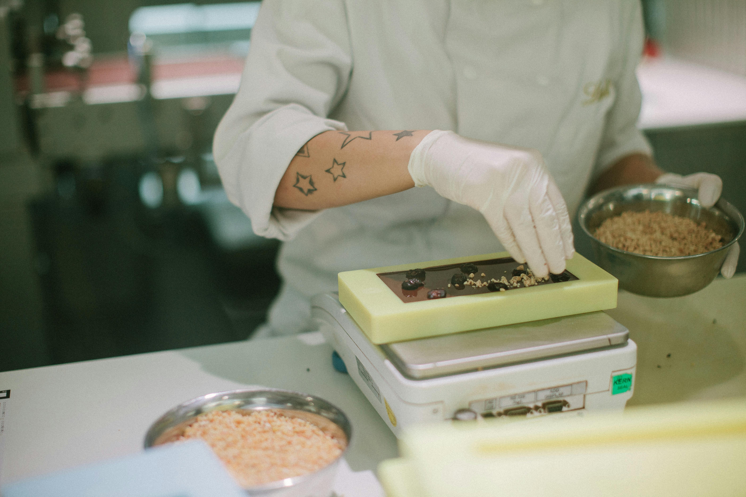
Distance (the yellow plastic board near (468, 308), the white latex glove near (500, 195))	11.7 centimeters
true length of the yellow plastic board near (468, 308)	23.6 centimeters
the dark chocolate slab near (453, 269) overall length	17.5 centimeters
